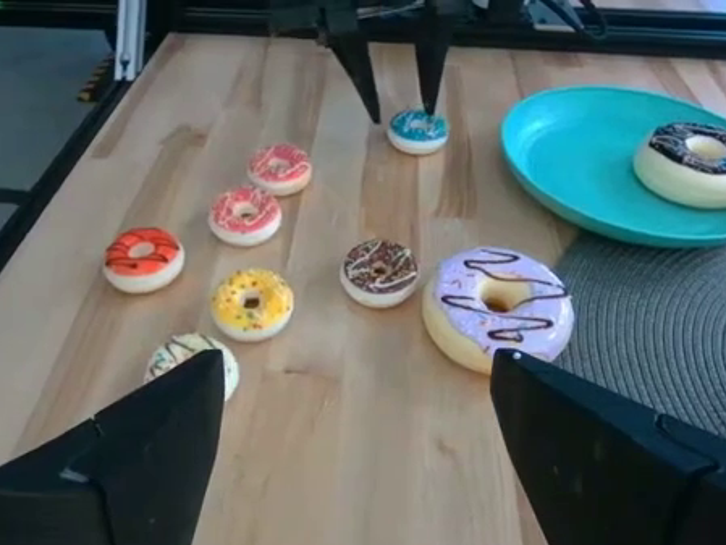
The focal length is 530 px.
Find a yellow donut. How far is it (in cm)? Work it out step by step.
Pixel: (253, 298)
Edges: (212, 304), (293, 304)
Apparent size = 293 - 212 = 81 px
Actual size: about 4.6 cm
Distance from the camera = focal length * actual size / apparent size = 530 * 4.6 / 81 = 30.1 cm
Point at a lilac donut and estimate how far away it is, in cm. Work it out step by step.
Pixel: (497, 299)
Edges: (424, 322), (566, 293)
Apparent size = sqrt((566 - 424)^2 + (322 - 293)^2) = 145 px
Actual size: about 8.1 cm
Distance from the camera = focal length * actual size / apparent size = 530 * 8.1 / 145 = 29.6 cm
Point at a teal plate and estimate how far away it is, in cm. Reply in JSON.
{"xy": [576, 128], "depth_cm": 44.9}
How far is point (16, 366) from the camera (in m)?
0.296
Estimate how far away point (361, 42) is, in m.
0.379
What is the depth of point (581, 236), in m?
0.366
